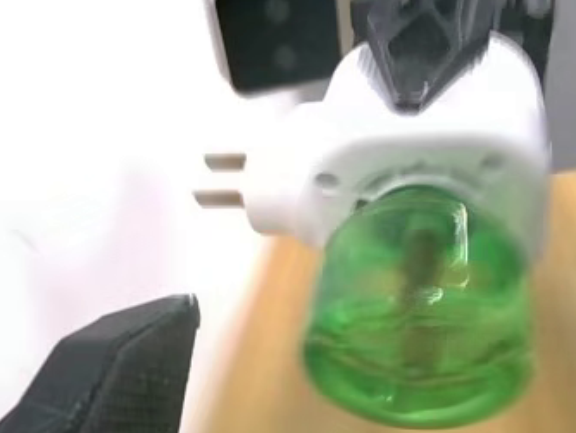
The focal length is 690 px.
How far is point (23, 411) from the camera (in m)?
0.067
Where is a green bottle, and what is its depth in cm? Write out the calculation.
Position in the image: (418, 338)
Endpoints: (402, 425), (454, 197)
Span in the image = √((454 − 402)² + (425 − 197)²) = 234 px
Real span ≈ 4.2 cm
Depth = focal length × real span / span in the image = 690 × 4.2 / 234 = 12.4 cm
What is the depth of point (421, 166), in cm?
13.2
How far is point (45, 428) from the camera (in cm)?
6.4
